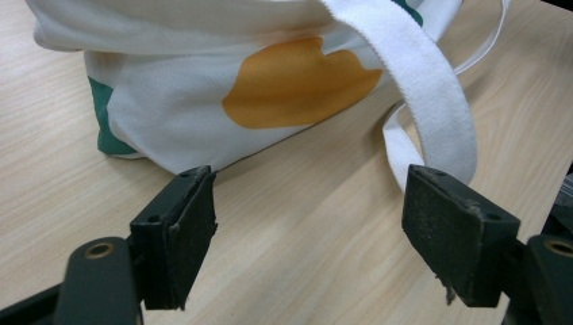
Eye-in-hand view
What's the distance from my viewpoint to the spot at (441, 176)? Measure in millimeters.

87

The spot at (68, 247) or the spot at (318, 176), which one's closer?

spot at (68, 247)

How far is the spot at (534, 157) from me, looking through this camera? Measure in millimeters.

228

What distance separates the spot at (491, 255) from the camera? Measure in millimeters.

66

